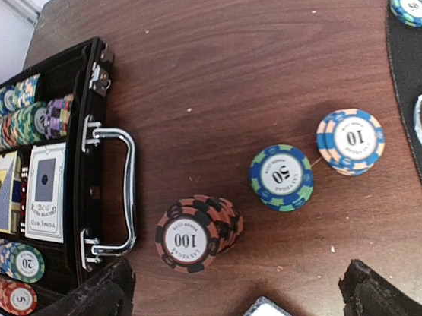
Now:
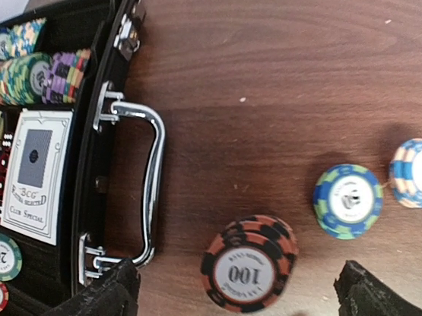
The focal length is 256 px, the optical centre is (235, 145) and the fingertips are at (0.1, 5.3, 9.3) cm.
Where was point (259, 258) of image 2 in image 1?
[193, 225]
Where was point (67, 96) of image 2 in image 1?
[62, 131]
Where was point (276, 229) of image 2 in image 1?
[208, 203]
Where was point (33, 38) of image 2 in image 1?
[32, 91]
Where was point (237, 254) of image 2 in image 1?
[178, 224]
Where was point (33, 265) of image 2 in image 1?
[53, 267]
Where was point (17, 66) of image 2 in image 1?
[23, 114]
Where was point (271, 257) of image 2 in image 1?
[202, 224]
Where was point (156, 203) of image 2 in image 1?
[134, 201]
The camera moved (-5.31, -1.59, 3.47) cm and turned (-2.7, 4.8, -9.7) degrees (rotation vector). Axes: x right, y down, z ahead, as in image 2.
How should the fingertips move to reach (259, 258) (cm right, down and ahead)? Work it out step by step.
Same point in image 1: (193, 225)
Lens distortion: noticeable, but triangulation still works here
Without the rotation = (193, 225) rotated by (2.7, -4.8, 9.7) degrees = (159, 203)
Disparity in x = 159 - 259 = -100 px
Pixels from centre = 159 - 235 = -76 px
Depth = (focal length · move right - pixels from centre · move ahead) / disparity = (256 · (-5.31) - (-76) · 3.47) / (-100) = (-1359.36 - (-263.72)) / (-100) = -1095.64 / (-100) = 11.0 cm
Right of the camera ≈ 1.1 cm
Down from the camera ≈ 5.2 cm
From the fingertips = (right, down, depth) - fingertips = (1.1, 5.2, 11.0) - (0.1, 5.3, 9.3) = (1.0, -0.1, 1.7) cm
Would closing now pinch that exact spot? no
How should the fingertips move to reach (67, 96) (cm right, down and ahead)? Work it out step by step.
Same point in image 1: (62, 131)
Lens distortion: too large to triangulate
Depth ≈ 14.4 cm
Right of the camera ≈ -11.2 cm
Down from the camera ≈ -3.3 cm
From the fingertips = (right, down, depth) - fingertips = (-11.2, -3.3, 14.4) - (0.1, 5.3, 9.3) = (-11.3, -8.6, 5.1) cm
Would closing now pinch that exact spot? no
